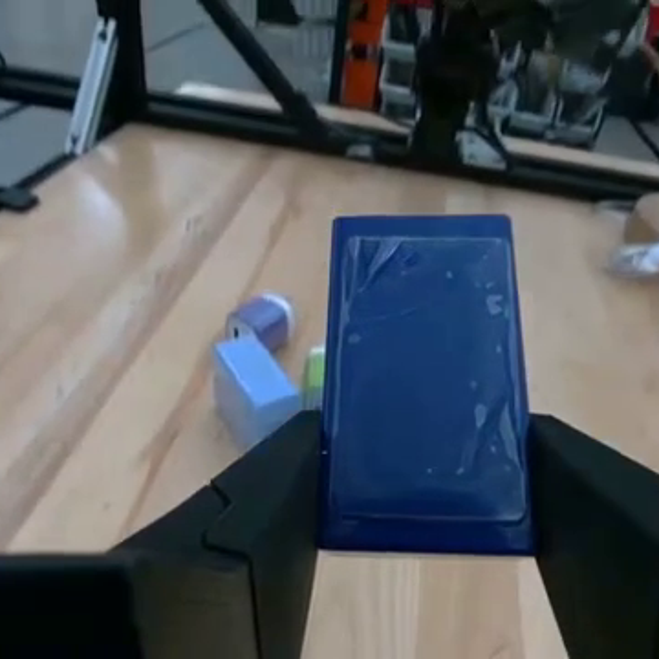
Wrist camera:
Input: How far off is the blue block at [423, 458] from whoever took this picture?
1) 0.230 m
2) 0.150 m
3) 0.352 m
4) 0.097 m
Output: 4)
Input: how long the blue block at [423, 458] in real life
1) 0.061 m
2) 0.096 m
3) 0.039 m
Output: 1)
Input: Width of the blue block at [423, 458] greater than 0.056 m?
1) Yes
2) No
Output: 2)
